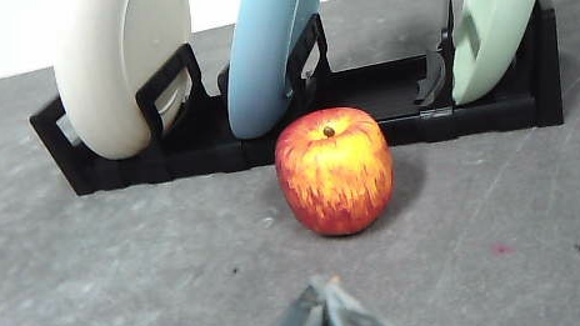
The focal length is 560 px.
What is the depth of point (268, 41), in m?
0.363
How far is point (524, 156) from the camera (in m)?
0.365
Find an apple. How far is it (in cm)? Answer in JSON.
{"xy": [334, 167], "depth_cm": 31.5}
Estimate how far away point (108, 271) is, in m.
0.394
